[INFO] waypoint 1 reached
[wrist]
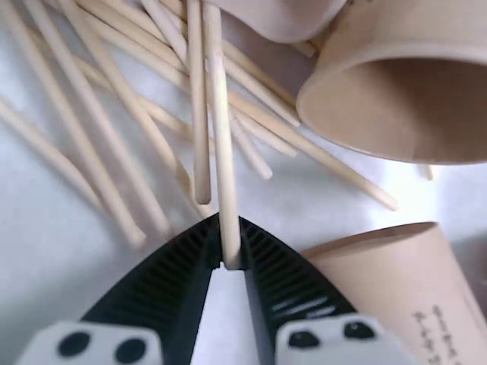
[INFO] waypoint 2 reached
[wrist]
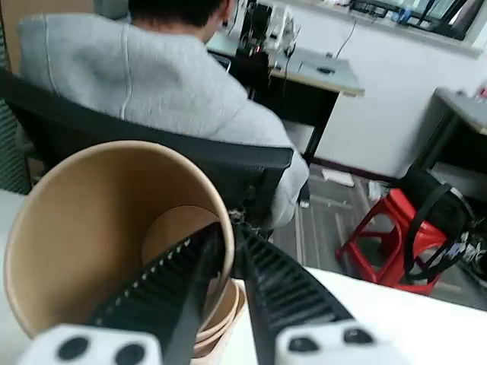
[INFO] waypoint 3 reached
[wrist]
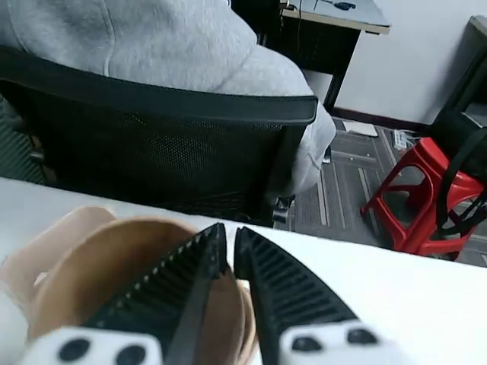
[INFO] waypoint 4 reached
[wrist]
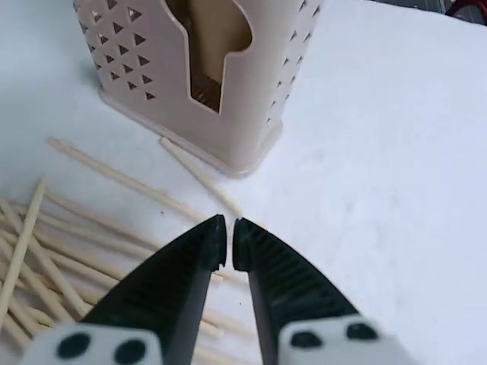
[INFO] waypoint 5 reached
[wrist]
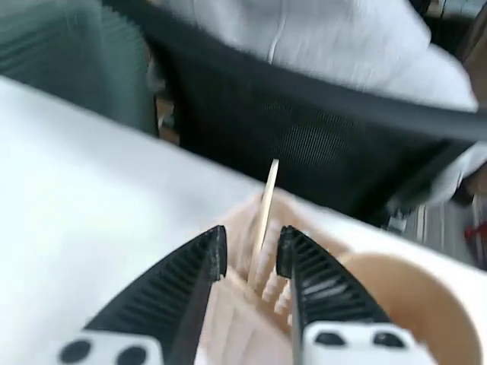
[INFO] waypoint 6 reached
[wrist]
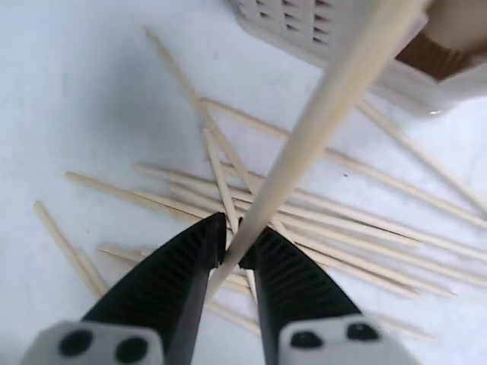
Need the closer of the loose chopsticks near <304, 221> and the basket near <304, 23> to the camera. The basket
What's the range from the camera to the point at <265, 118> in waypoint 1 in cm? Roughly 14.6 cm
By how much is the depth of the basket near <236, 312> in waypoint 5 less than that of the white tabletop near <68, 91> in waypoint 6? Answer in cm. 4.0 cm
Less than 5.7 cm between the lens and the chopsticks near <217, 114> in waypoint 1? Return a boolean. False
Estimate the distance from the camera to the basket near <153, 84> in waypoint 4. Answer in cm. Roughly 23.0 cm
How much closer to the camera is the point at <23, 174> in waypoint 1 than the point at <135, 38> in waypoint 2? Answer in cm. 32.5 cm
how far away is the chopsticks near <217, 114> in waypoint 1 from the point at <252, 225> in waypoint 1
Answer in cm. Roughly 4.2 cm
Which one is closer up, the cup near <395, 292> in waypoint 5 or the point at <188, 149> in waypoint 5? The cup near <395, 292> in waypoint 5
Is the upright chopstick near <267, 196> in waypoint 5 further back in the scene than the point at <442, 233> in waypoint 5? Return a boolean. False
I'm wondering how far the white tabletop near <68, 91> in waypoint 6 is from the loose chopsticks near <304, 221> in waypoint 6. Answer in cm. Roughly 19.1 cm
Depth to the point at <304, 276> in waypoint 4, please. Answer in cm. Roughly 10.2 cm
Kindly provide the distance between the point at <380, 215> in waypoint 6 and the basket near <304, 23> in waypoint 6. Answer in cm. Roughly 12.4 cm
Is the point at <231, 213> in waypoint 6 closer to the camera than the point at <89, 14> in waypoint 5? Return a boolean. True
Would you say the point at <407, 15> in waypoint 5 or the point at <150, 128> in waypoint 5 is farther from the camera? The point at <150, 128> in waypoint 5
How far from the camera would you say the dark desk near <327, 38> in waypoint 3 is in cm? Roughly 134.4 cm
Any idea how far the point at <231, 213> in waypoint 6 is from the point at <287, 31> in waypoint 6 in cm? Roughly 12.0 cm
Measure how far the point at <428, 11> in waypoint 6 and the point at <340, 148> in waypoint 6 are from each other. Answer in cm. Roughly 11.1 cm
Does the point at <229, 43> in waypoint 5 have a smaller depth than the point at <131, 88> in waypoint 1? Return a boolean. False
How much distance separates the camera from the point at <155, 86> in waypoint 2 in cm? Roughly 47.3 cm
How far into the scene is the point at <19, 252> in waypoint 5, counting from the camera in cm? Roughly 34.8 cm
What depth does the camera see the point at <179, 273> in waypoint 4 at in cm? Roughly 10.3 cm
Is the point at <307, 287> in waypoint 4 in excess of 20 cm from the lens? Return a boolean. False
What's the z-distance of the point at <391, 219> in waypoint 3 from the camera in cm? Roughly 125.8 cm
